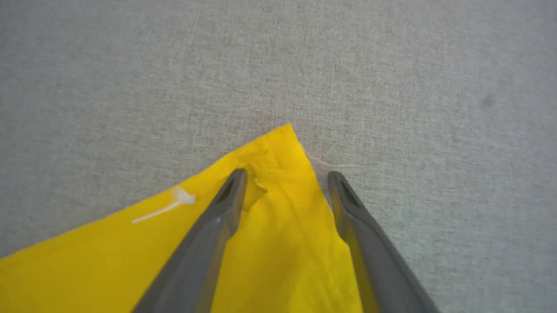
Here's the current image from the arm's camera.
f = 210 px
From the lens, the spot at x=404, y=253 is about 0.104 m away.
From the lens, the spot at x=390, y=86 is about 0.121 m away.
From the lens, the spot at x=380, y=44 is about 0.127 m away.
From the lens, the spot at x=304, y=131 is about 0.112 m away.
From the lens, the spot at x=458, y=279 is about 0.104 m away.
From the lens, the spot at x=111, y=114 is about 0.108 m away.
